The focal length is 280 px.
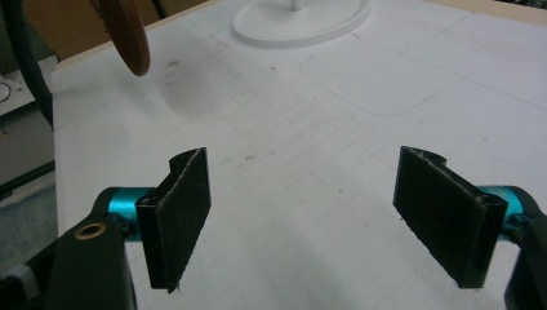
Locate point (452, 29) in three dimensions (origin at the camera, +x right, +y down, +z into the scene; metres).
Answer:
(0.212, -0.148, 0.329)

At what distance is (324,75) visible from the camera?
311mm

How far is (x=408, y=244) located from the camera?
0.171 meters

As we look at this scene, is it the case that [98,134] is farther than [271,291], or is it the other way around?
[98,134]

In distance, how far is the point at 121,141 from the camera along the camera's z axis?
29.7 cm

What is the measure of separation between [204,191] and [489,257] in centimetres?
8.5

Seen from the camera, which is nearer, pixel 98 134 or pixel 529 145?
pixel 529 145

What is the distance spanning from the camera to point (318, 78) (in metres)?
0.310

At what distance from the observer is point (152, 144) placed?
11.16 inches

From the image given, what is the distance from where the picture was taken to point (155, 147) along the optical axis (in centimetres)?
27.9

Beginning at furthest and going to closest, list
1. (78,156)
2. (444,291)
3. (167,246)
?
1. (78,156)
2. (444,291)
3. (167,246)

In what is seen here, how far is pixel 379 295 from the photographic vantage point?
0.155 meters

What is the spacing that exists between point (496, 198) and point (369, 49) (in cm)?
30.2

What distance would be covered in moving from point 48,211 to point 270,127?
29.6 centimetres

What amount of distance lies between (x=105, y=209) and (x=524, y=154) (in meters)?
0.257

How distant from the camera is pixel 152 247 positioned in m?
0.068

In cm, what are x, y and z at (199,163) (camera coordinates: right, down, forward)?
(-2.5, 0.3, 9.6)

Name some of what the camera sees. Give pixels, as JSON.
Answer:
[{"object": "bowl", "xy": [123, 35]}]
